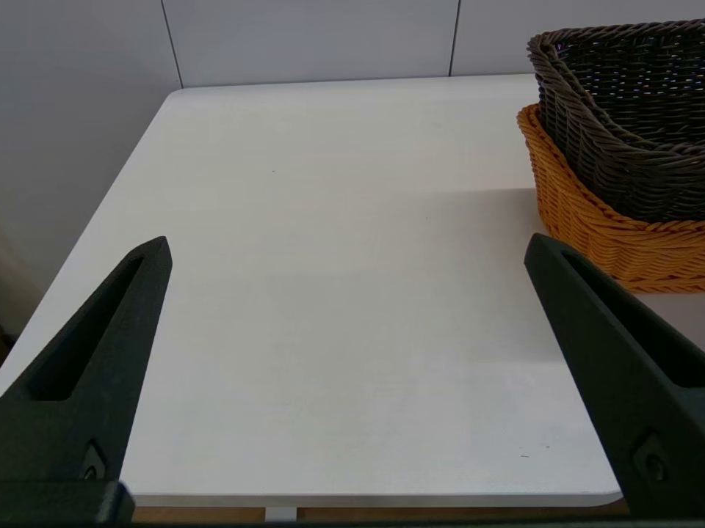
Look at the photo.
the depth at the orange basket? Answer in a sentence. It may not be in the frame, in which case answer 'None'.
I'd estimate 328 mm.
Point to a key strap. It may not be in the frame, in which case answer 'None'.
None
